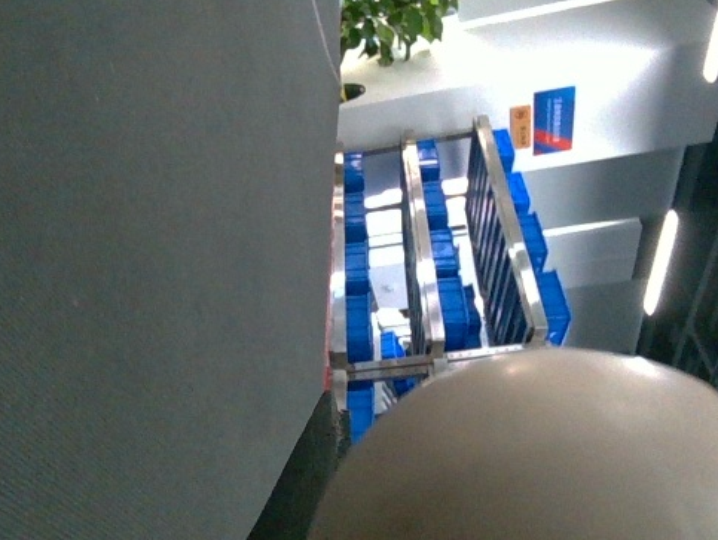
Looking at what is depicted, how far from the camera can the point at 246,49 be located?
0.654m

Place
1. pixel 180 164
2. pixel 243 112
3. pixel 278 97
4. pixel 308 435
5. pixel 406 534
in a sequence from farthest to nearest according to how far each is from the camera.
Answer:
1. pixel 278 97
2. pixel 243 112
3. pixel 180 164
4. pixel 308 435
5. pixel 406 534

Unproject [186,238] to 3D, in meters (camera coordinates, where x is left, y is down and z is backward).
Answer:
(0.123, -0.022, -0.422)

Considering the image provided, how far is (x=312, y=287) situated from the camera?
2.684 ft

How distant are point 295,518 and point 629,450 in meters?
0.048

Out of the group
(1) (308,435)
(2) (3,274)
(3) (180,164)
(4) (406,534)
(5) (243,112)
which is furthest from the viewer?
(5) (243,112)

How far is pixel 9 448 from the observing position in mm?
225

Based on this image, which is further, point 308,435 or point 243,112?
point 243,112

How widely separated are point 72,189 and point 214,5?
13.78 inches

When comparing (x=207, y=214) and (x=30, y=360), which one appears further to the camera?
(x=207, y=214)

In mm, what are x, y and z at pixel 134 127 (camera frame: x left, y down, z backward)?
(139, -89, -365)

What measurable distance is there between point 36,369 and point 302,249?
552mm

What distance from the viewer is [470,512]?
0.076m

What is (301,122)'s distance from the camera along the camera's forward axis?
0.897 m

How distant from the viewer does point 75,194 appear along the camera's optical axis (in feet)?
0.957

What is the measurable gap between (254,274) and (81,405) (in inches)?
12.07

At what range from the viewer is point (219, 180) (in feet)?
1.674

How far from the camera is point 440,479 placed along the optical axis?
8.0cm

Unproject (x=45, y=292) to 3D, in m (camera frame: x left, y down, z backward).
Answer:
(0.139, 0.010, -0.258)

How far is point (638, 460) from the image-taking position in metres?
0.077

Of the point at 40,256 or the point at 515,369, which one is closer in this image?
the point at 515,369

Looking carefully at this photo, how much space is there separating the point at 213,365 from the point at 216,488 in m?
0.086

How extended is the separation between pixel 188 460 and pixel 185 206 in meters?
0.176
